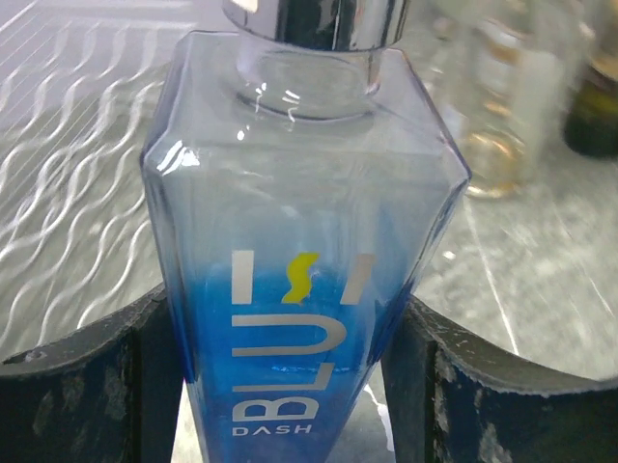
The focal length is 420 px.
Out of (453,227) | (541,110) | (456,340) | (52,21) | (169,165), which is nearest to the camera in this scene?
(169,165)

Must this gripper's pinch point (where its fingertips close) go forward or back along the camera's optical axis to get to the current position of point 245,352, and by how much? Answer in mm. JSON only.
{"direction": "back", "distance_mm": 52}

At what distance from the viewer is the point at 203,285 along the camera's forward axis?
0.081 meters

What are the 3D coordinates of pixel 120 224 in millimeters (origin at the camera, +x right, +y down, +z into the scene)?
(-203, -8, 447)

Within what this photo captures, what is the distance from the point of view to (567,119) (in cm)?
39.9

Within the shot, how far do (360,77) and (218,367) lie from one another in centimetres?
7.3

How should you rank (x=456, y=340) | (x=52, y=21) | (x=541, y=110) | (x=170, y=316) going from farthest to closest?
(x=52, y=21)
(x=541, y=110)
(x=170, y=316)
(x=456, y=340)

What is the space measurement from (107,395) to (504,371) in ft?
0.228

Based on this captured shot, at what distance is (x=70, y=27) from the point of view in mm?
560

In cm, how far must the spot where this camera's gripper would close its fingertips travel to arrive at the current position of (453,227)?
27.0

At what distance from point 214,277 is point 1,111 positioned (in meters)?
0.644

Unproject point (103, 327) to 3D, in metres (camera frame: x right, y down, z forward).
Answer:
(-0.046, 0.022, 0.093)

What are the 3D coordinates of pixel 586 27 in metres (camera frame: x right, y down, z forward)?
(0.210, -0.155, 0.314)

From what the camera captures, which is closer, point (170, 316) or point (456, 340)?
point (456, 340)

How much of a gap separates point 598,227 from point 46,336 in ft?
1.645

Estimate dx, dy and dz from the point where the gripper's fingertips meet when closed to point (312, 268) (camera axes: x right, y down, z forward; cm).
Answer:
(0.7, -1.1, -6.8)

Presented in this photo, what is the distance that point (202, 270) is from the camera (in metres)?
0.078

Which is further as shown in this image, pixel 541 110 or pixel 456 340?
pixel 541 110

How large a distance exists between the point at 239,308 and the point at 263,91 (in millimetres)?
43

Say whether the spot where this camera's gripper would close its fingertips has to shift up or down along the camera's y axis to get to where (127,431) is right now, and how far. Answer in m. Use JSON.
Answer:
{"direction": "down", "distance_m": 0.023}

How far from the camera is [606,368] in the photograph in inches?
11.44

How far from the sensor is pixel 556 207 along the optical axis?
37.3 cm

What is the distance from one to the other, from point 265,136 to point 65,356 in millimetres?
53

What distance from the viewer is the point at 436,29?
0.559 meters

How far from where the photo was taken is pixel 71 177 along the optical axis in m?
0.503

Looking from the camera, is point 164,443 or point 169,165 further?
point 164,443

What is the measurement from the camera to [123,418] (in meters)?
0.082
